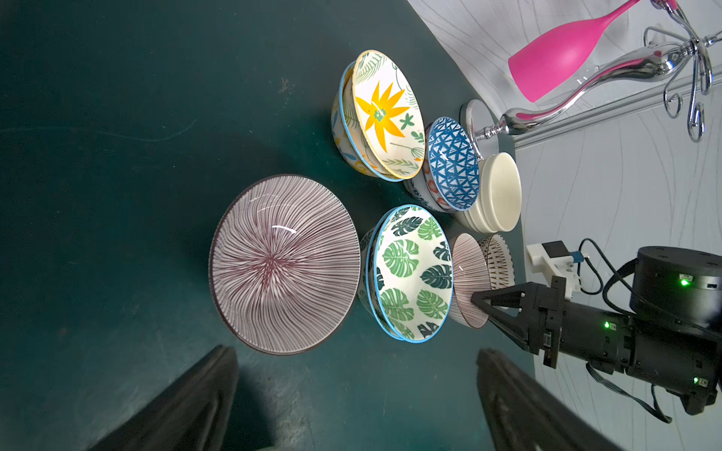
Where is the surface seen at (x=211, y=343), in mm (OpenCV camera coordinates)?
(-104, 83, 179)

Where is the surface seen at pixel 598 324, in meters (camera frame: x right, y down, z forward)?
(0.254, 0.104, 0.265)

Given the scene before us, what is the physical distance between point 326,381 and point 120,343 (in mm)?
158

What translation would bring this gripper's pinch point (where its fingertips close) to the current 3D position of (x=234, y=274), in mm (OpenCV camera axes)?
(-86, -14, 82)

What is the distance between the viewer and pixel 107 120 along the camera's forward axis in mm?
159

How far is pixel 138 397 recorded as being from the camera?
0.151 metres

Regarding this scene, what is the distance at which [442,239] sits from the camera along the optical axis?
283mm

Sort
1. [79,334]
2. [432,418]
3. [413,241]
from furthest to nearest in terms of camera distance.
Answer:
1. [432,418]
2. [413,241]
3. [79,334]

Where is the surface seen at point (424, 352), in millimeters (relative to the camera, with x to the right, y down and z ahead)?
(90, 167, 337)

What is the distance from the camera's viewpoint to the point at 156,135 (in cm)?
17.5

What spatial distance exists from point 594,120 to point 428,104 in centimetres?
55.0

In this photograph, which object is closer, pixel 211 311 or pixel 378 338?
pixel 211 311

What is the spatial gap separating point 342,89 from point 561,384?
77.9cm

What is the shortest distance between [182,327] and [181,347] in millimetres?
12

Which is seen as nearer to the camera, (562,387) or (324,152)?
(324,152)

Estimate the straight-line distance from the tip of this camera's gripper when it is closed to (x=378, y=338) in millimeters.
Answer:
207

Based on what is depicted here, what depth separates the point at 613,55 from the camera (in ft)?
1.722

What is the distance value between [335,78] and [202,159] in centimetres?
18.1

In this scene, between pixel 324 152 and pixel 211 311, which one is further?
pixel 324 152

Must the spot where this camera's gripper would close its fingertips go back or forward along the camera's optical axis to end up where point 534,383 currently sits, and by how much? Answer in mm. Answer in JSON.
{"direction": "back", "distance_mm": 22}

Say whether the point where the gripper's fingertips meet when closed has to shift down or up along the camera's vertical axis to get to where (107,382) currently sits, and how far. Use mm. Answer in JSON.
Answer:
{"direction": "down", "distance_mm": 37}

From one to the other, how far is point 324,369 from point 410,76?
41.0 cm

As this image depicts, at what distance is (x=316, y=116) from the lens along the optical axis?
0.271 metres

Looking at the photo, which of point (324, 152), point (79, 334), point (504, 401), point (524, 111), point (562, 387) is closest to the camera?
point (504, 401)

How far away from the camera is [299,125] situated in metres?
0.256

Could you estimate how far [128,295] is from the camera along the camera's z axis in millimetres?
154

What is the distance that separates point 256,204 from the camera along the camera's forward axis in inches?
7.05
